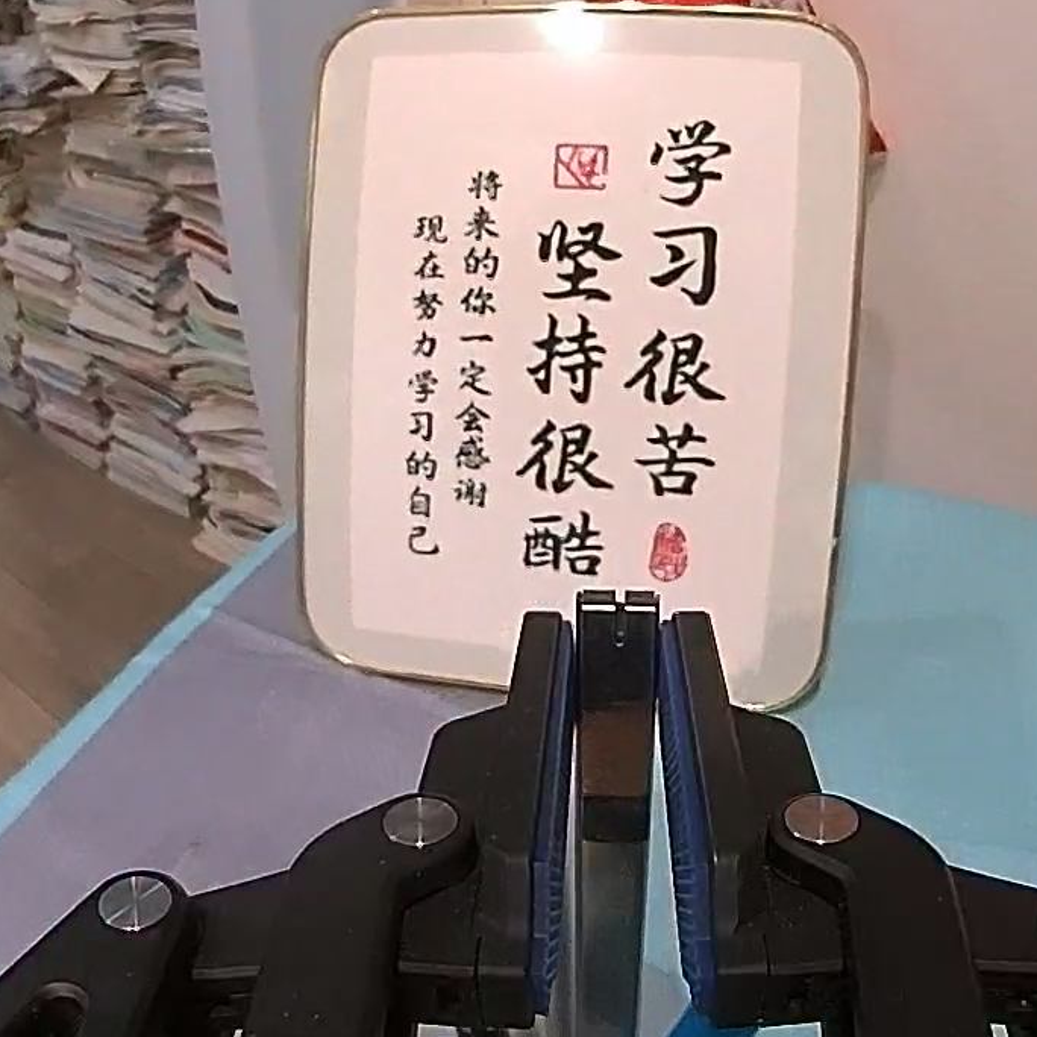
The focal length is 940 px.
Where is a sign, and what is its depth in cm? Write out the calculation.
Location: (582, 229)
Endpoints: (304, 327), (847, 365)
Size in the image = sqrt((847 - 304)^2 + (365 - 327)^2) = 544 px
Real size ≈ 19.1 cm
Distance = focal length * real size / size in the image = 940 * 19.1 / 544 = 33.0 cm
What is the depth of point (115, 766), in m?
0.29
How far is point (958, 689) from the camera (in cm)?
32.8
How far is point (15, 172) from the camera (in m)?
1.13
